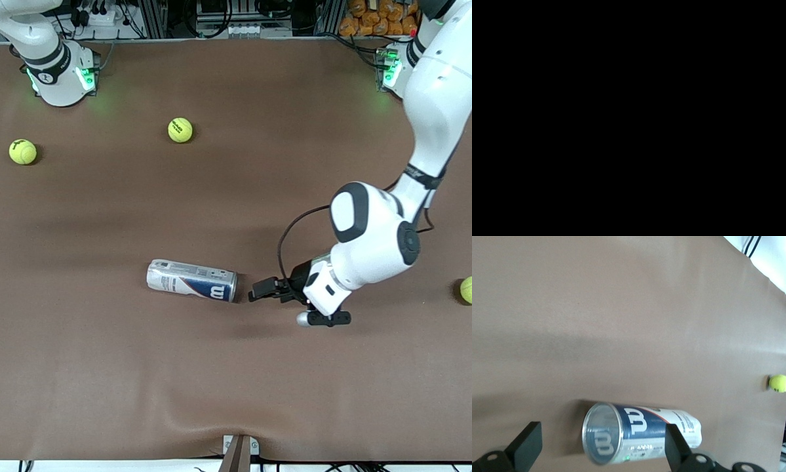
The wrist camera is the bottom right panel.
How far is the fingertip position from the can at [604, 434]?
3.9 inches
